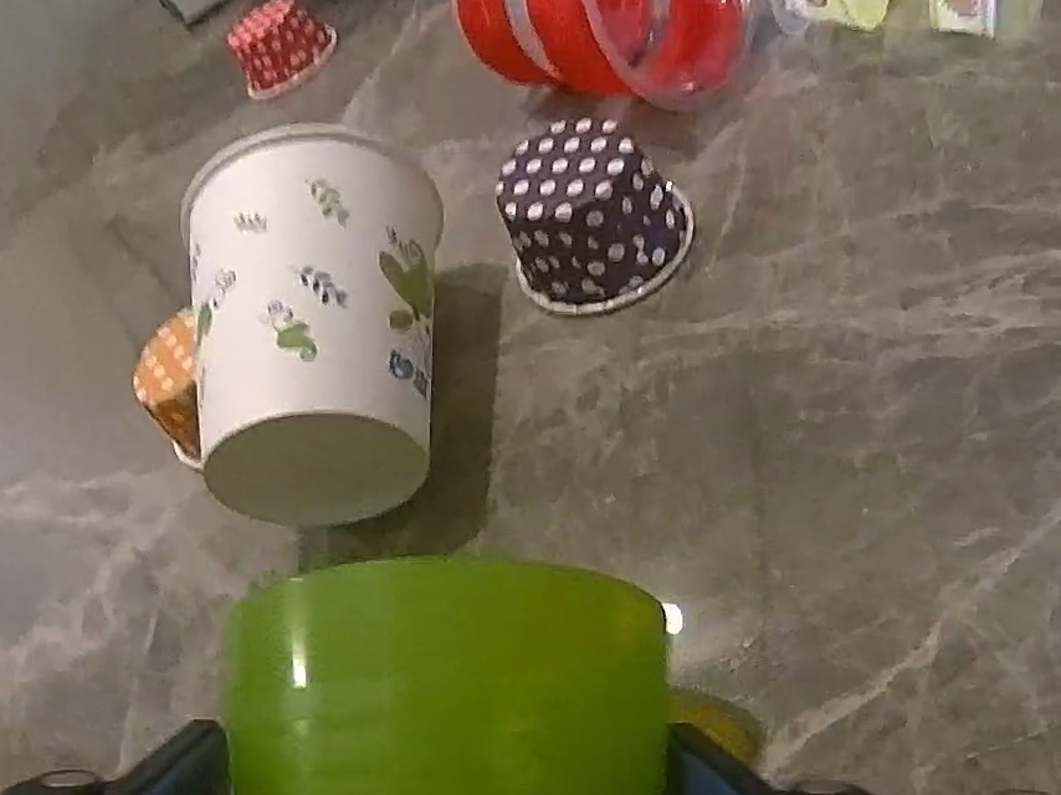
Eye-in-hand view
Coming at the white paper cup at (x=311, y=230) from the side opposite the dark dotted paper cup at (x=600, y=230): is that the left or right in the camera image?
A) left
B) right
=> A
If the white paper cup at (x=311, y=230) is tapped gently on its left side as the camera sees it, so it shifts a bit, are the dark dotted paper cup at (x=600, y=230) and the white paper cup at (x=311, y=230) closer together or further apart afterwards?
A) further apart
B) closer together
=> B
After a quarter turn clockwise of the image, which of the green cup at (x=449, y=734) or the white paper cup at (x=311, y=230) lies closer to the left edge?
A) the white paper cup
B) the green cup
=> B
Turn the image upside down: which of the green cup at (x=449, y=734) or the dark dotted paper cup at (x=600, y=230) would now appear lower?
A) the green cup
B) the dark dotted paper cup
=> B
